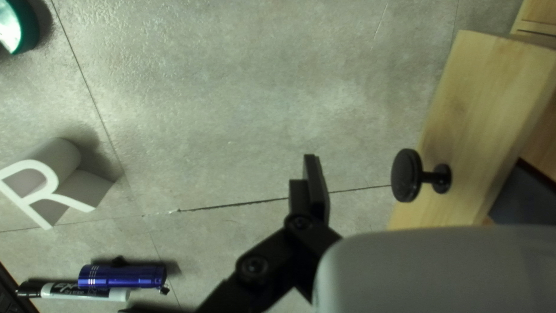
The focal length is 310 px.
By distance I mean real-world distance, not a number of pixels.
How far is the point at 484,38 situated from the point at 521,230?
0.101m

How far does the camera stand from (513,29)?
0.251 meters

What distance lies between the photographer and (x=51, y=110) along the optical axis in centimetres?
26.6

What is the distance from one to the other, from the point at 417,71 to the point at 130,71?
0.242 metres

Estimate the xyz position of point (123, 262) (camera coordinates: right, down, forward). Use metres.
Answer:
(-0.177, 0.120, 0.354)

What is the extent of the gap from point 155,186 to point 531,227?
0.973 feet

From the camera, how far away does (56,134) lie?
277 millimetres

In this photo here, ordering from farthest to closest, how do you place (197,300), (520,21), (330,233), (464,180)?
(197,300)
(520,21)
(464,180)
(330,233)

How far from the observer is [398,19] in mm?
246

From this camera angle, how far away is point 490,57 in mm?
140

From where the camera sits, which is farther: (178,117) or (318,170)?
(178,117)

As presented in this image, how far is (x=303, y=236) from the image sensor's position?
0.328 feet

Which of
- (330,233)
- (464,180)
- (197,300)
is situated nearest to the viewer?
(330,233)

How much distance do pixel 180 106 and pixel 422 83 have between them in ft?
0.701

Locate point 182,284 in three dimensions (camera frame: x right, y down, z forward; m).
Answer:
(-0.118, 0.157, 0.381)

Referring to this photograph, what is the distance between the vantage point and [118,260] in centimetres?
35.0

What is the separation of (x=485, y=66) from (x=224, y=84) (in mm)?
187

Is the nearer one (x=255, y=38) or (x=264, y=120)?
(x=255, y=38)

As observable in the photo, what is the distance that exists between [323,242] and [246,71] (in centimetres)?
19.3

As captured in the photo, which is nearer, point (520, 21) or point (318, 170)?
point (318, 170)

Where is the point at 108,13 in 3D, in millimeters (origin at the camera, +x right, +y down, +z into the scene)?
(-127, -108, 232)

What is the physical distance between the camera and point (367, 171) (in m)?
0.315

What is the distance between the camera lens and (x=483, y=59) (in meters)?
0.144
